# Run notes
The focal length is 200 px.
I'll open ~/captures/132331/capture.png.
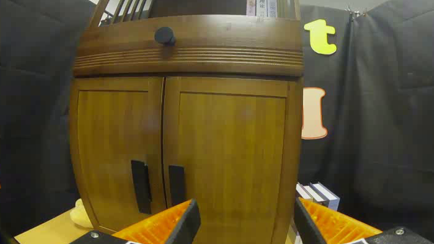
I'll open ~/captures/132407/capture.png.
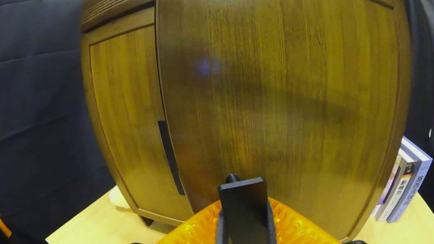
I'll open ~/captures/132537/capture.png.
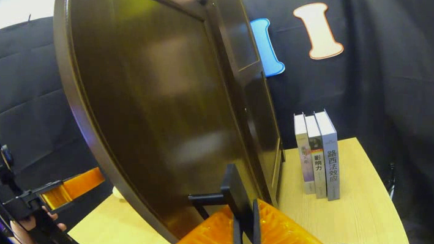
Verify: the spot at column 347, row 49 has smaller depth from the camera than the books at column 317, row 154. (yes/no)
no
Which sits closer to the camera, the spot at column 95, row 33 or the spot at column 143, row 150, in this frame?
the spot at column 95, row 33
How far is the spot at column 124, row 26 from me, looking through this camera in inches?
approximately 3.9 inches
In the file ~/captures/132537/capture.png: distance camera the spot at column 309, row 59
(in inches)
approximately 30.4 inches
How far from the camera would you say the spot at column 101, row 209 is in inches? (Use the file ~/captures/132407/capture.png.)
approximately 19.6 inches
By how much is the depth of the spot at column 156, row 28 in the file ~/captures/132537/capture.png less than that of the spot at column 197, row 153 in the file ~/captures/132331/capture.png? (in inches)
9.7 inches
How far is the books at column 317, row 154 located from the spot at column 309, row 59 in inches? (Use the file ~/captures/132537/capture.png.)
approximately 22.9 inches
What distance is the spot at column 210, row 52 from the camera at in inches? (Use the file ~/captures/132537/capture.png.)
approximately 10.5 inches
